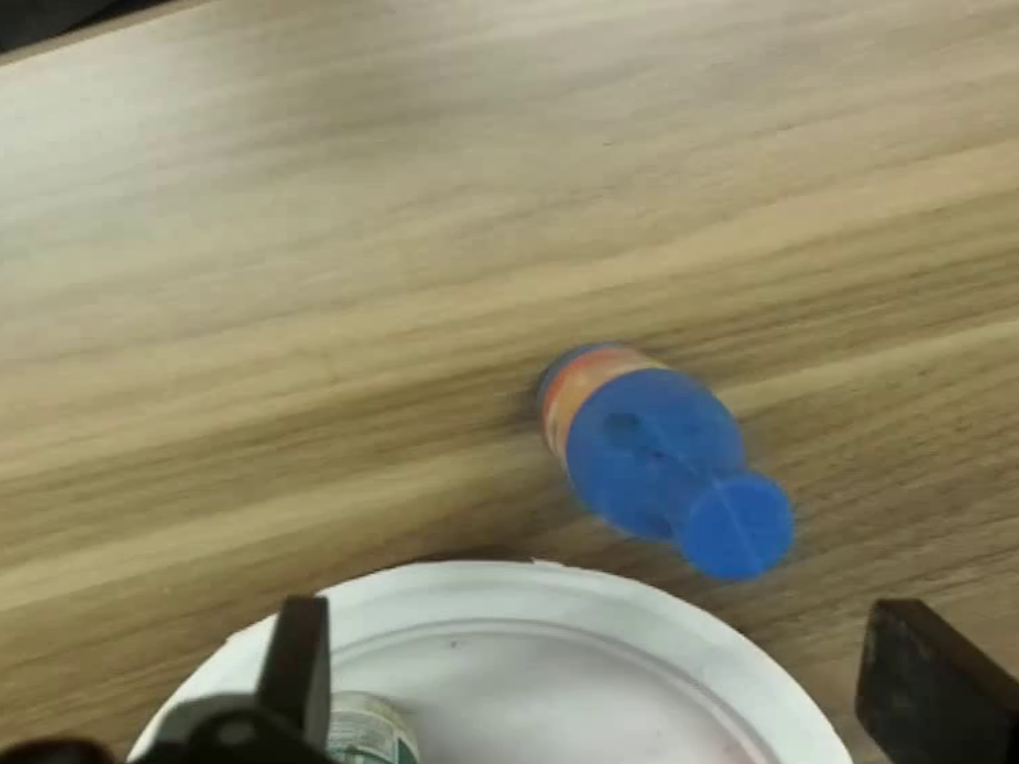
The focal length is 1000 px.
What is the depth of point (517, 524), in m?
0.27
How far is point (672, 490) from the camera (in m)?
0.16
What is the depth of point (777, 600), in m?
0.27
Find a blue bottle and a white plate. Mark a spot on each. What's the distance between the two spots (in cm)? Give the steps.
Blue bottle: at (645, 443), depth ≈ 17.8 cm
White plate: at (597, 708), depth ≈ 27.8 cm
Gap in the image plane ≈ 7.0 cm
Depth gap = 27.8 - 17.8 = 10.0 cm
Straight-line distance = √(gap in the image plane² + depth gap²) = √(7.0² + 10.0²) = 12.2 cm
